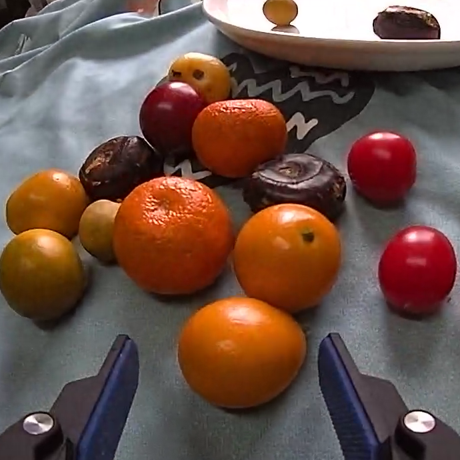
To crop this photo so the smooth orange citrus is cut out but the dark wrinkled fruit @ (405, 24) stays in, which side should be trimmed: left or right?
Answer: Left
Under the convention that brightness falls off with distance from the lens in a depth image, which object shows up more brightly, the smooth orange citrus or the small yellow fruit @ (281, 9)?
Answer: The smooth orange citrus
To push the dark wrinkled fruit @ (405, 24) toward the smooth orange citrus, should I put my hand on the right or left side of the dark wrinkled fruit @ (405, 24), as seen from the camera?
Answer: Right
Would the camera flash's light be weaker by the time it reached the smooth orange citrus than at the small yellow fruit @ (281, 9)?
Answer: No
